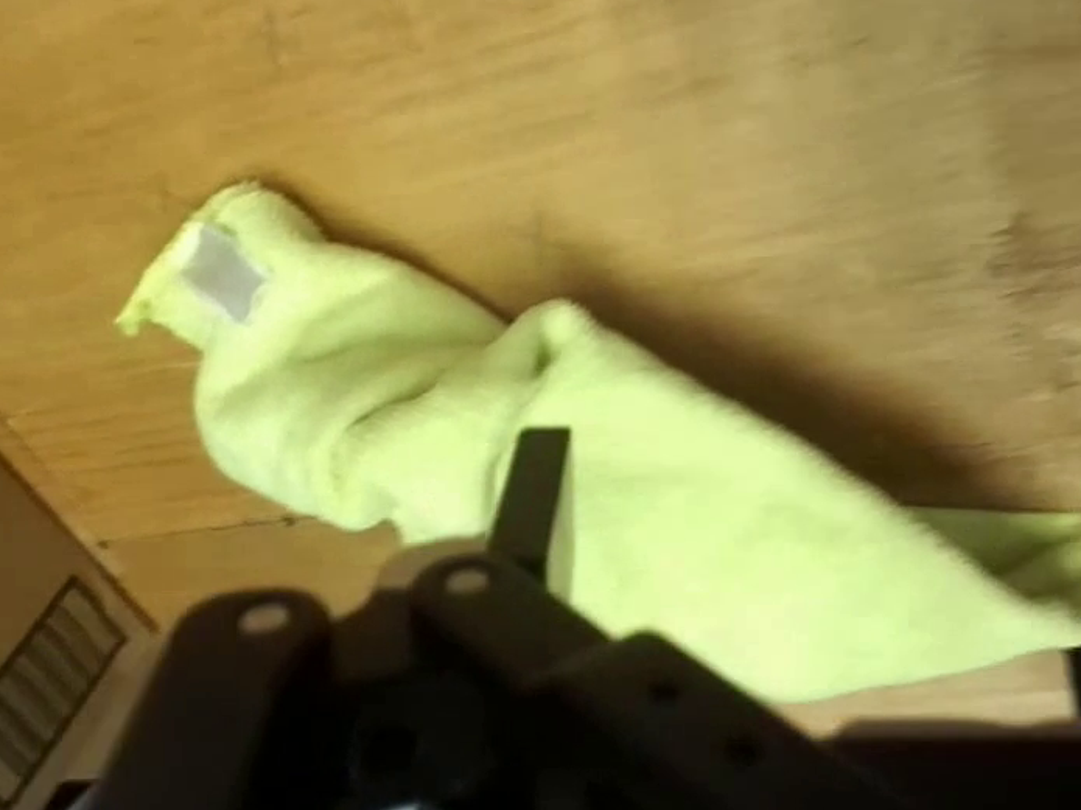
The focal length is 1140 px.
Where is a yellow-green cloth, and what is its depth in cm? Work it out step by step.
Location: (828, 591)
Edges: (137, 288), (1039, 649)
Apparent span = √((1039 - 137)² + (649 - 288)²) = 972 px
True span ≈ 27.6 cm
Depth = focal length · true span / apparent span = 1140 · 27.6 / 972 = 32.4 cm
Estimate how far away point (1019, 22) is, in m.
0.253
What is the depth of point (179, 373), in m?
0.375
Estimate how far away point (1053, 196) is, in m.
0.278
